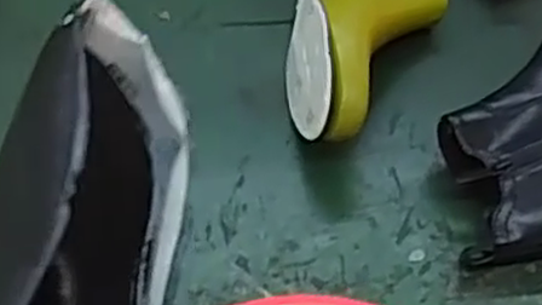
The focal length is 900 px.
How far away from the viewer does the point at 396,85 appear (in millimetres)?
662

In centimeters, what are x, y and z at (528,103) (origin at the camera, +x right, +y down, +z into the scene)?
(17.0, -3.2, 58.6)

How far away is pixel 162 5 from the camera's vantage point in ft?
2.337

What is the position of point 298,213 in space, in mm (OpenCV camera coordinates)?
(18, 40, 581)

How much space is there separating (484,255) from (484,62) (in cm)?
19.2

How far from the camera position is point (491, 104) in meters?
0.591

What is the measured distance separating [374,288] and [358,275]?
0.043 feet

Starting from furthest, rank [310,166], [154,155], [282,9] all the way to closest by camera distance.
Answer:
[282,9], [310,166], [154,155]

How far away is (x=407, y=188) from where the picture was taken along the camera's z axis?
1.956 ft

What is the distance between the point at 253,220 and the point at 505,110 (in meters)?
0.180

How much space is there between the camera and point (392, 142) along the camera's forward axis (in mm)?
621

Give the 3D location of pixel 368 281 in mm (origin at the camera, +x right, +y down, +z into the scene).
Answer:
(59, 79, 547)

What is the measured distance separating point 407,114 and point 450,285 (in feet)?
0.471

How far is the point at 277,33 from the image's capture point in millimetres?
694

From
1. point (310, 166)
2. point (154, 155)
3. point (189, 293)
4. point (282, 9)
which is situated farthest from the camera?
point (282, 9)

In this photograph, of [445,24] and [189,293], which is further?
[445,24]

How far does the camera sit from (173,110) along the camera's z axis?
301mm

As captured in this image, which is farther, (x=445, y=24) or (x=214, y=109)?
(x=445, y=24)

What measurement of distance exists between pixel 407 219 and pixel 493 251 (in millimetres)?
59

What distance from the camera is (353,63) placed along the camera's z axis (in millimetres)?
569

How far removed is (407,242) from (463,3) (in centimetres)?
26.3

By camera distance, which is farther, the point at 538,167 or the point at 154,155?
the point at 538,167

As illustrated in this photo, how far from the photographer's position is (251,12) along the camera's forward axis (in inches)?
28.04
